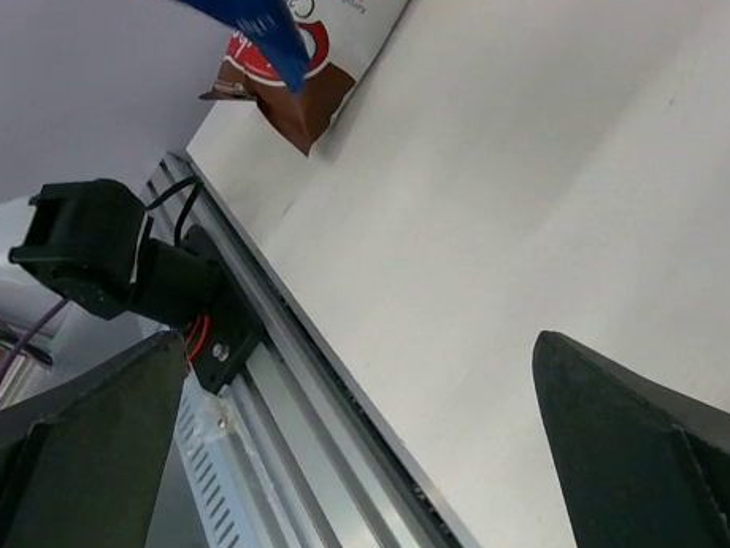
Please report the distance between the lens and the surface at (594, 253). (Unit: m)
About 0.290 meters from the camera.
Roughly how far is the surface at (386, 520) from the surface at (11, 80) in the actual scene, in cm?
roughly 62.3 centimeters
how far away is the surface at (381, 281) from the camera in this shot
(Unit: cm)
Close to 39.0 centimeters.
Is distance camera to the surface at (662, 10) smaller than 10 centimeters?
No.
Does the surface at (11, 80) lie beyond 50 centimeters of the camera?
Yes.
